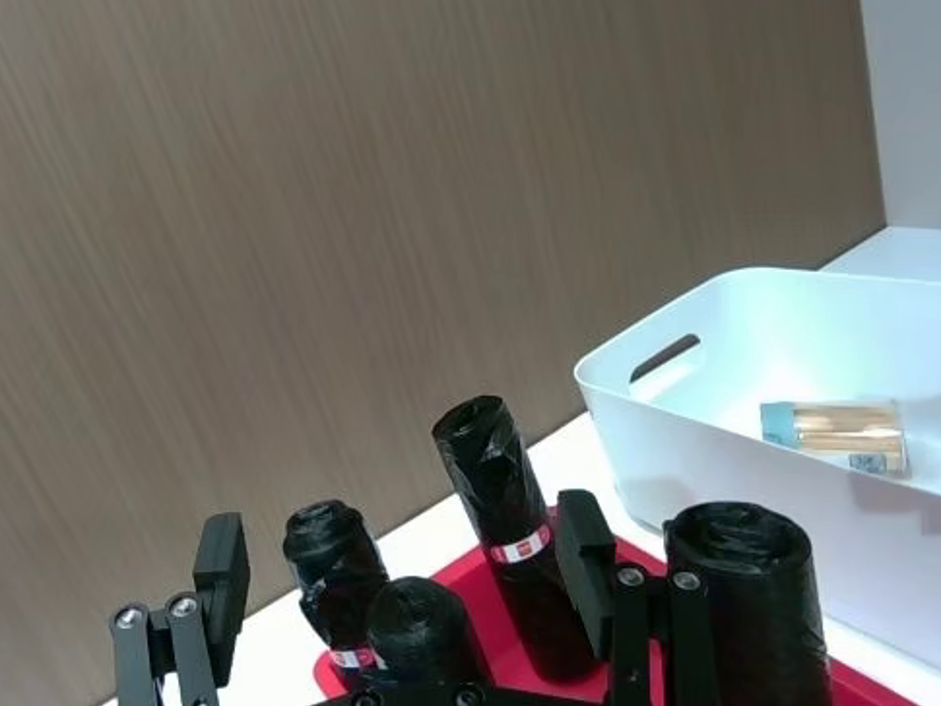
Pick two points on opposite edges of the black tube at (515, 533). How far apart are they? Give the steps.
Real size ≈ 16.0 cm
Endpoints: (464, 404), (573, 678)
Apparent size = √((573 - 464)² + (678 - 404)²) = 295 px
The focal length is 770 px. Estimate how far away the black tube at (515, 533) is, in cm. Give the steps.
Distance = focal length × real size / apparent size = 770 × 16.0 / 295 = 41.8 cm
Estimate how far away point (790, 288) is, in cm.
55.8
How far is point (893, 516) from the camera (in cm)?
34.0
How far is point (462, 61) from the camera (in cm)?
58.6
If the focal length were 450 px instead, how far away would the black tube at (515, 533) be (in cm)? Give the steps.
Distance = focal length × real size / apparent size = 450 × 16.0 / 295 = 24.4 cm
